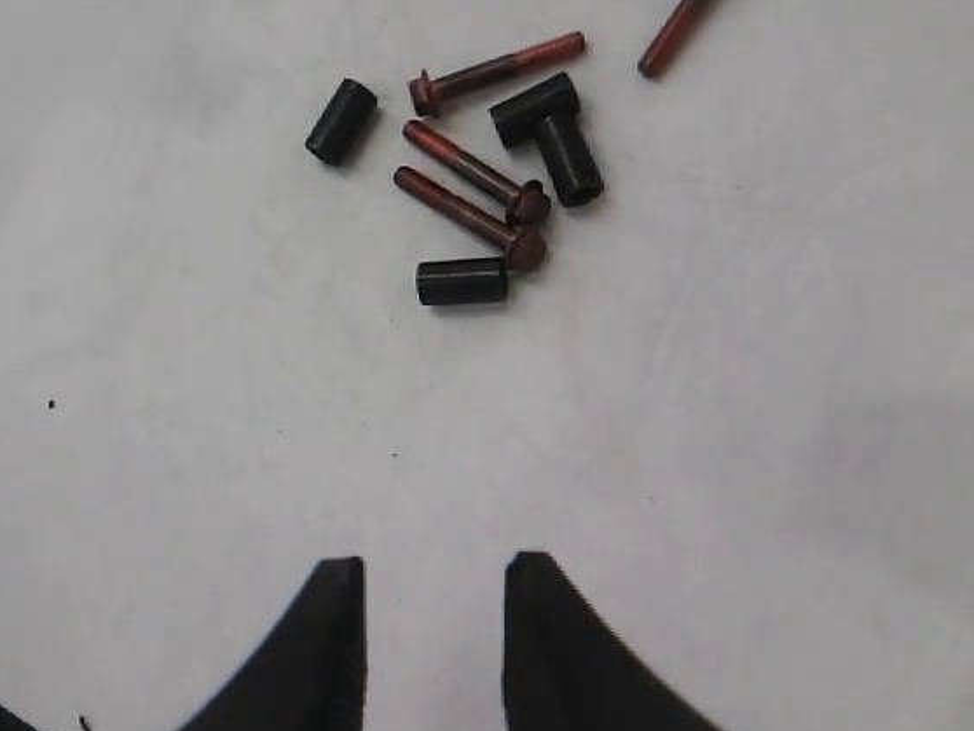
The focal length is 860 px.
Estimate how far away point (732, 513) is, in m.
0.302
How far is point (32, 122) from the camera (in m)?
0.422
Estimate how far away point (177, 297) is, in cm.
38.0
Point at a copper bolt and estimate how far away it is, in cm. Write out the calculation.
Location: (428, 93)
Edges: (413, 97), (581, 55)
Span in the image = √((581 - 413)² + (97 - 55)²) = 173 px
True span ≈ 7.1 cm
Depth = focal length × true span / span in the image = 860 × 7.1 / 173 = 35.3 cm
